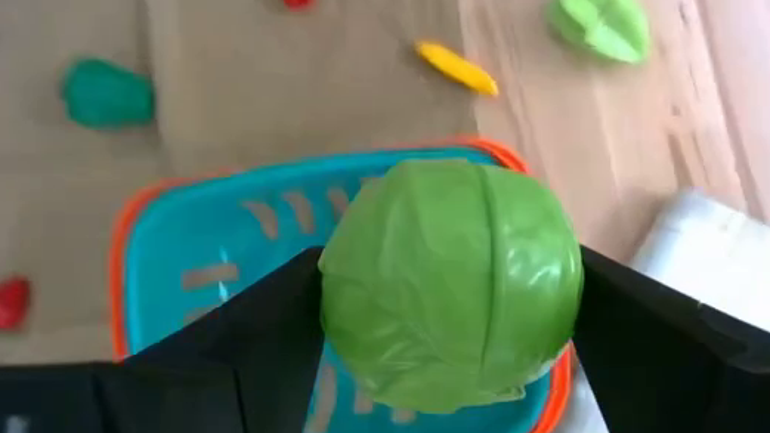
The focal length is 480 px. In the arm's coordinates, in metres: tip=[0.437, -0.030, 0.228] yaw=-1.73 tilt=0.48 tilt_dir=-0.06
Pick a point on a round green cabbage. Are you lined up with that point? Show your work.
Round green cabbage: pixel (451, 284)
Going straight down, the gripper lands at: (452, 265)
Gap right in the image ≈ -0.002 m
Gap up in the image ≈ -0.001 m
Image right, in the arm's axes = (cos(yaw), sin(yaw)) = (cos(-1.73), sin(-1.73)) = (-0.159, -0.987)
Image up, in the arm's axes = (-sin(yaw), cos(yaw)) = (0.987, -0.159)
Move = gap right × image right + gap up × image up = -0.002 × (-0.159, -0.987) + (-0.001) × (0.987, -0.159) = (-0.001, 0.002) m
Target = tip + move = (0.437, -0.030) + (-0.001, 0.002) = (0.436, -0.028) m
Length of the move = √((-0.001)² + 0.002²) = 0.002 m
Lined up (within 0.02 m)? 0.002 < 0.02, so yes
